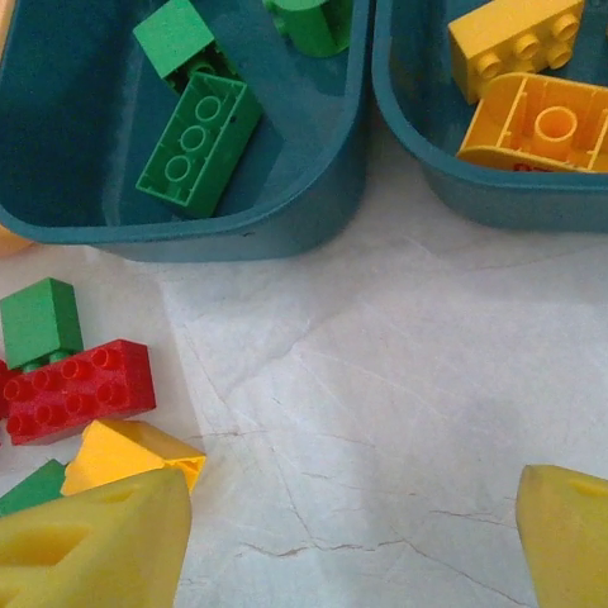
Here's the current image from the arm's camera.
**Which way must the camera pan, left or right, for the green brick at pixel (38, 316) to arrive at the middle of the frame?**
Left

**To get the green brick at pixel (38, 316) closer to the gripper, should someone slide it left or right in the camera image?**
Right

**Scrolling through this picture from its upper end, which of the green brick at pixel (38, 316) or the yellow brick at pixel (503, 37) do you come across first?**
The yellow brick

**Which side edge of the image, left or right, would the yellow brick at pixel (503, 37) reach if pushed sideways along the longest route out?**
Left

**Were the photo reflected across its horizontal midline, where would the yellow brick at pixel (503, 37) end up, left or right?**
Right

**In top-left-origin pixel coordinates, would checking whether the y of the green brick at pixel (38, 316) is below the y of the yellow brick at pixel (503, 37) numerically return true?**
No

